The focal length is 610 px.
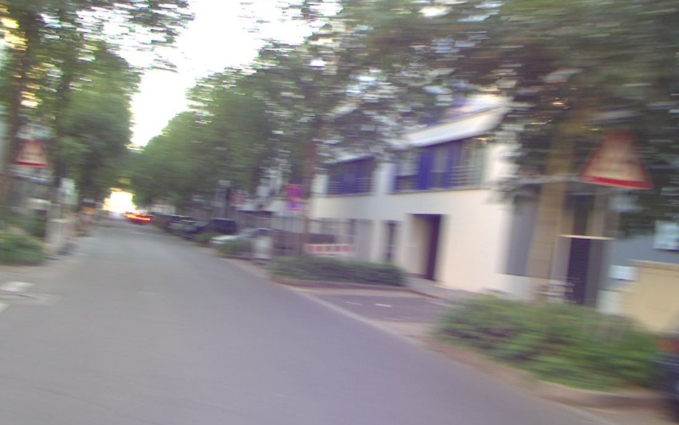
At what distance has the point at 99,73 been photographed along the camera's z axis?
2295cm

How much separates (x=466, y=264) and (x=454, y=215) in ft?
6.88

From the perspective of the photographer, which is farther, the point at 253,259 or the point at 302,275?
the point at 253,259

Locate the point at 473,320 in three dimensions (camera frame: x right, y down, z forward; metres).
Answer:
(1.99, 1.54, 8.93)

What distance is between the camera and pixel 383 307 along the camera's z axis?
1520 cm

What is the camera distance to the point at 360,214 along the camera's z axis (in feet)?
102

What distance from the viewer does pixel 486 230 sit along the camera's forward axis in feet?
67.0

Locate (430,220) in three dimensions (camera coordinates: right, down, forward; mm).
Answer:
(3937, 365, 26036)

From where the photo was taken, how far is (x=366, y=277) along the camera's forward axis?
2026cm

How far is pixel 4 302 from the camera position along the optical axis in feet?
30.8

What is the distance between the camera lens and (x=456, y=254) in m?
22.0

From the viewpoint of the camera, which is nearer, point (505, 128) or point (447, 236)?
point (505, 128)

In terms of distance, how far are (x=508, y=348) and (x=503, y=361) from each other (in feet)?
0.66

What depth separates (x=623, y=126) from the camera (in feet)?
23.8

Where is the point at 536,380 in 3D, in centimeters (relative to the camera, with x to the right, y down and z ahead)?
(247, 202, 749)

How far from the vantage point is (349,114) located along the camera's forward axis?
19.3 metres

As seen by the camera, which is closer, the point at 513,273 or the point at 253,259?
the point at 513,273

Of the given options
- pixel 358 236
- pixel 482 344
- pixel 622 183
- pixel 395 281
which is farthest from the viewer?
pixel 358 236

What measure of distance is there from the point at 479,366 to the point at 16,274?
34.1 feet

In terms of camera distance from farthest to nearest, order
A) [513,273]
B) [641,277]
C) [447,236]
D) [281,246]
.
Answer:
[281,246] > [447,236] > [513,273] > [641,277]

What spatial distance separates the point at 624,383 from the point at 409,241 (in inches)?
734

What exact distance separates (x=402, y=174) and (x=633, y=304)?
1717cm

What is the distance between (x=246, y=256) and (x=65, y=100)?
410 inches
